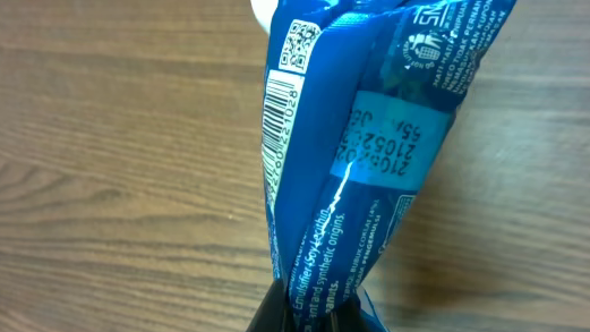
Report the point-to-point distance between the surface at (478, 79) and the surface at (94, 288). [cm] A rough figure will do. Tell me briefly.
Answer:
Around 29 centimeters.
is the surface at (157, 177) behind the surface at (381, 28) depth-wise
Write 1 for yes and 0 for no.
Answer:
1
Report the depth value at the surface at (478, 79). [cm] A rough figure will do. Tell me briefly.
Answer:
18 centimeters from the camera.
